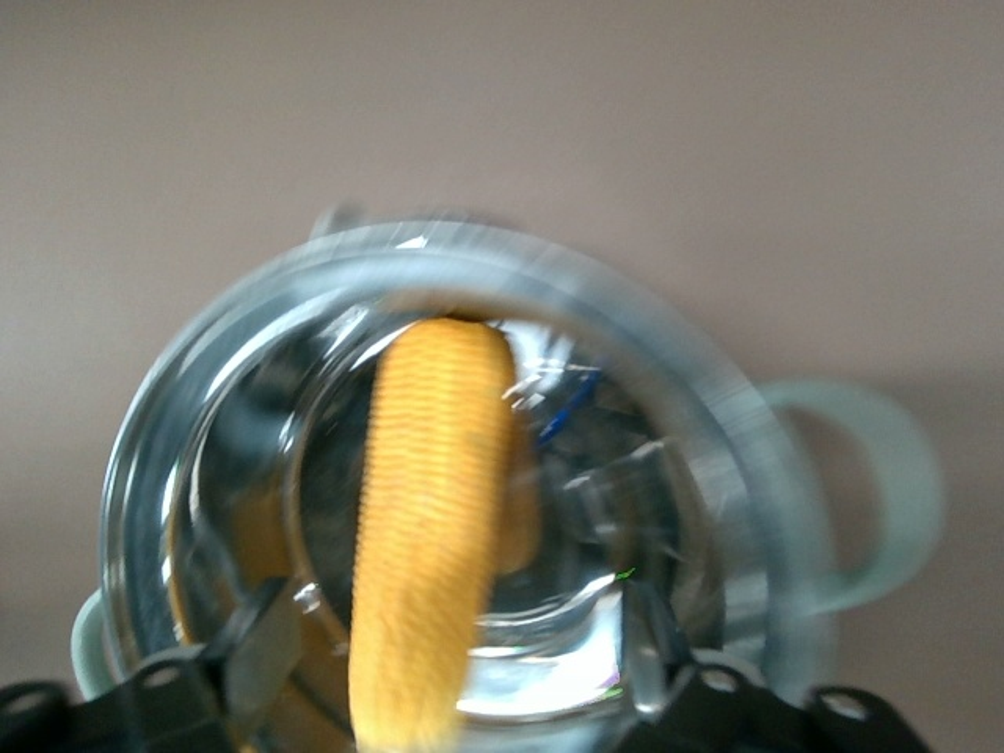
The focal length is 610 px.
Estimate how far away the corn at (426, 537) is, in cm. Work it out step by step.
Physical size ≈ 4.7 cm
Edge pixels: (359, 531), (496, 544)
Apparent size = √((496 − 359)² + (544 − 531)²) = 138 px
Depth = focal length × physical size ÷ apparent size = 610 × 4.7 ÷ 138 = 20.8 cm
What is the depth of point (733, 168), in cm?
27.5
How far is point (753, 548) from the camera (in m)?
0.208
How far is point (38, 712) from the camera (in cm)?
9.7
